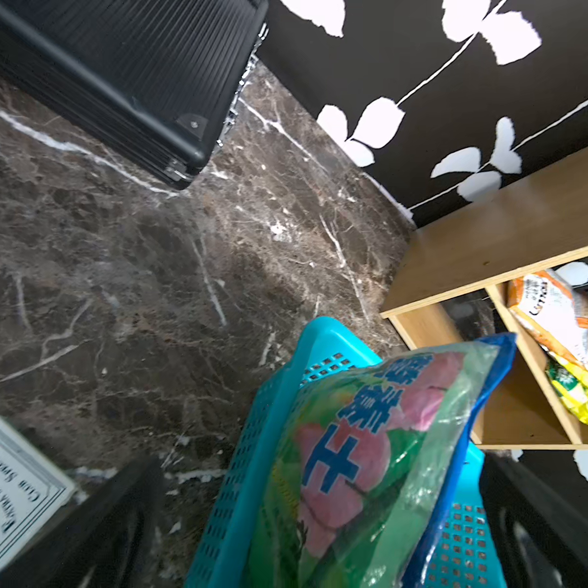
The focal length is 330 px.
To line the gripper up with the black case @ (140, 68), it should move six inches left and five inches up.
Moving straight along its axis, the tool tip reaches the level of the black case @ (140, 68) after ten inches.
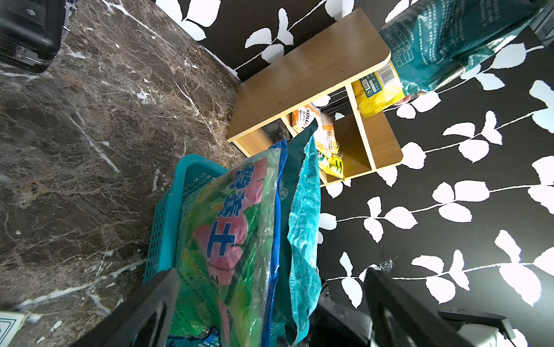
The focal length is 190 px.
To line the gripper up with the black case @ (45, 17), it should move nine inches left and five inches up.
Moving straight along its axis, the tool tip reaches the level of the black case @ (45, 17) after seven inches.
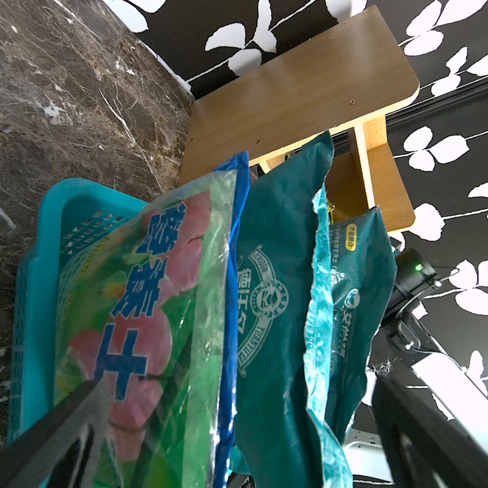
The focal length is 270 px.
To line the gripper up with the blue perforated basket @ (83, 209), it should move five inches left and zero inches up.
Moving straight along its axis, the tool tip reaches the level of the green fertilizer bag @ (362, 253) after six inches.
